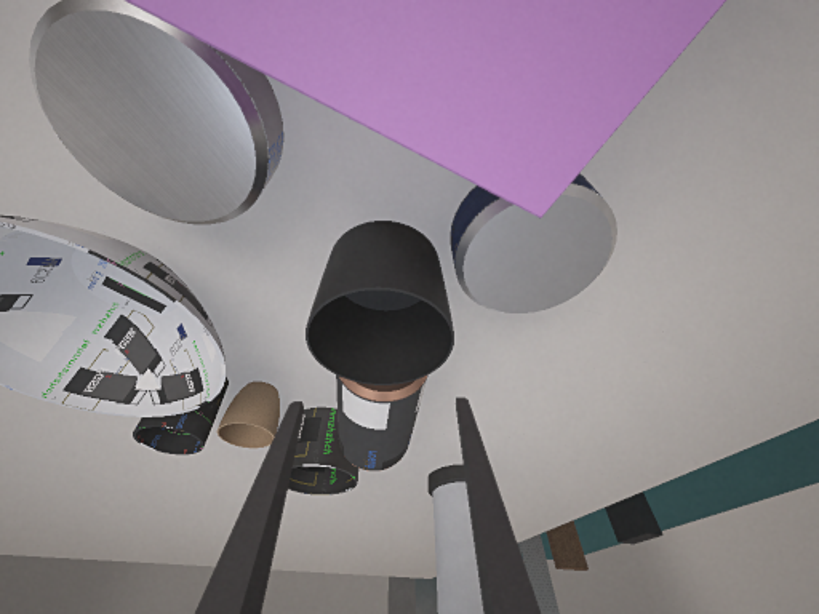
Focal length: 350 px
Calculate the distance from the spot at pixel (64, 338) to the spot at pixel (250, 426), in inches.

6

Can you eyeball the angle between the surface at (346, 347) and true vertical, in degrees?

2

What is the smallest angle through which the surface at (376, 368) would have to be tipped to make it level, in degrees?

88

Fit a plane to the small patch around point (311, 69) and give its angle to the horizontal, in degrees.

0

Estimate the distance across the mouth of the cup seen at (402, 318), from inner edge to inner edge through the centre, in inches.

3

